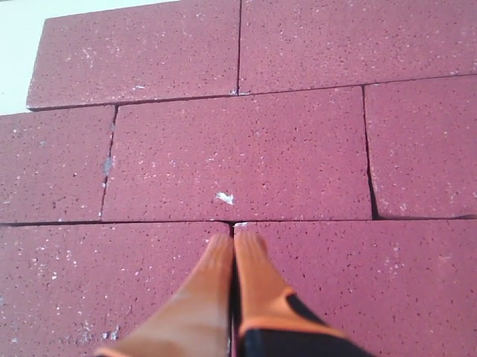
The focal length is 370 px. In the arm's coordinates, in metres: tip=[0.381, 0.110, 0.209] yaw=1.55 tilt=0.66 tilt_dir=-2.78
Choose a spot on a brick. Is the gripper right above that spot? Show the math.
Brick: at (285, 152)
Going straight down, the gripper lands at: (294, 259)
Error right in the picture ≈ -0.006 m
Error up in the picture ≈ 0.090 m
Picture right, in the arm's axes = (cos(yaw), sin(yaw)) = (cos(1.55), sin(1.55)) = (0.021, 1.000)
Picture up, in the arm's axes = (-sin(yaw), cos(yaw)) = (-1.000, 0.021)
Move = error right × picture right + error up × picture up = -0.006 × (0.021, 1.000) + 0.090 × (-1.000, 0.021) = (-0.090, -0.004) m
Target = tip + move = (0.381, 0.110) + (-0.090, -0.004) = (0.291, 0.106) m
Distance to move = √((-0.090)² + (-0.004)²) = 0.090 m
Lined up (within 0.02 m)? 0.090 ≥ 0.02, so no
